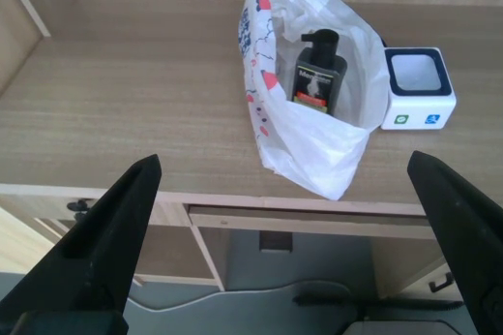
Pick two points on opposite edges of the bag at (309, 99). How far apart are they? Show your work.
Actual span ≈ 18.9 cm
Endpoints: (247, 99), (387, 99)
Span in the image = 387 − 247 = 140 px
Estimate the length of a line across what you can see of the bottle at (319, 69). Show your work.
Actual span ≈ 5.9 cm
Endpoints: (296, 65), (343, 74)
Span in the image = √((343 − 296)² + (74 − 65)²) = 48 px
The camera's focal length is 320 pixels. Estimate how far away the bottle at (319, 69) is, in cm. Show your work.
Depth = focal length × actual span / span in the image = 320 × 5.9 / 48 = 39.3 cm
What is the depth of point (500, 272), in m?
0.080
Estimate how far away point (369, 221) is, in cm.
46.3
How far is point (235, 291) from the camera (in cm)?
99.3
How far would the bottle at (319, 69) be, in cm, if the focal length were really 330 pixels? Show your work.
Depth = focal length × actual span / span in the image = 330 × 5.9 / 48 = 40.6 cm
